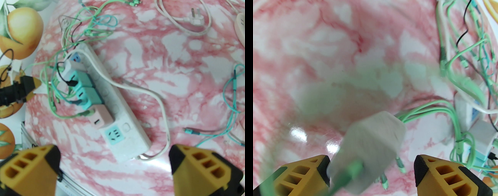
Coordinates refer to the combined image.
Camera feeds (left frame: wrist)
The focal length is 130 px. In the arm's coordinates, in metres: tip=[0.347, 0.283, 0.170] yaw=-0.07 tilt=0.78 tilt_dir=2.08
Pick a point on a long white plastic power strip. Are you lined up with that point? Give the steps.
Long white plastic power strip: at (134, 138)
Going straight down, the gripper lands at: (156, 128)
Error right in the image ≈ -0.037 m
Error up in the image ≈ -0.015 m
Image right, in the arm's axes = (cos(yaw), sin(yaw)) = (cos(-0.07), sin(-0.07)) = (0.998, -0.070)
Image up, in the arm's axes = (-sin(yaw), cos(yaw)) = (0.070, 0.998)
Move = error right · image right + error up · image up = -0.037 · (0.998, -0.070) + (-0.015) · (0.070, 0.998) = (-0.038, -0.012) m
New position = tip + move = (0.347, 0.283) + (-0.038, -0.012) = (0.309, 0.271) m
Distance to move = √((-0.038)² + (-0.012)²) = 0.040 m
Lined up (within 0.02 m)? 0.040 ≥ 0.02, so no
